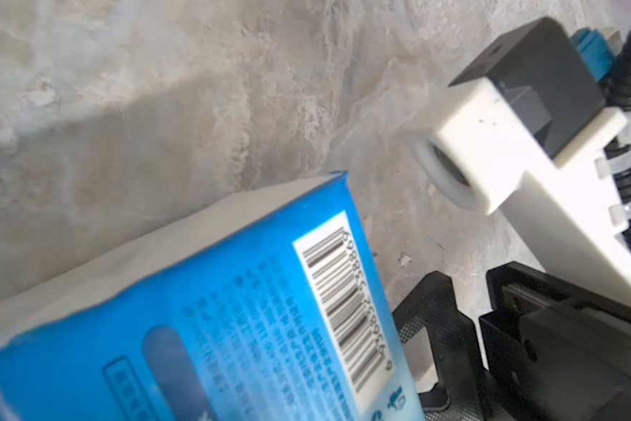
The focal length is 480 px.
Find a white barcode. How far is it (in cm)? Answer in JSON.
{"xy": [328, 251], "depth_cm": 12.2}
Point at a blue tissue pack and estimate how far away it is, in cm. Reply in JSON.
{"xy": [194, 376], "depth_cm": 9.6}
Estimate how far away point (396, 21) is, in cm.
24.4
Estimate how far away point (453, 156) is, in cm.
12.8
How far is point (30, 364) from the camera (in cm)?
8.0
